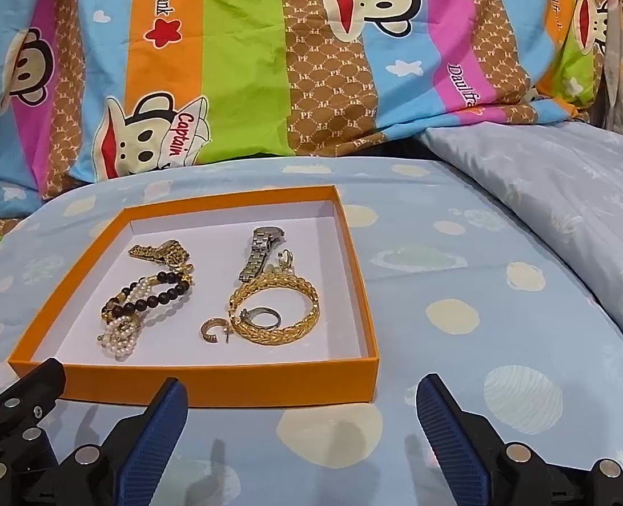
The silver watch at (260, 249) lies at a distance from the orange box at (242, 390) of about 5.3 inches.
The colourful monkey-print pillow at (242, 22) lies at roughly 21.2 inches from the camera.
The distance separating the colourful monkey-print pillow at (242, 22) and the gold watch at (161, 251) is roughly 19.5 inches.
distance from the surface at (79, 284) to the surface at (446, 280) is roughly 10.9 inches
Measured from the camera, the surface at (190, 35) sits behind the surface at (79, 284) by 11.8 inches.
The silver watch at (260, 249) appears at a camera distance of 10.6 inches.
The surface at (410, 505) lies at a distance from the surface at (454, 425) of about 2.7 inches.
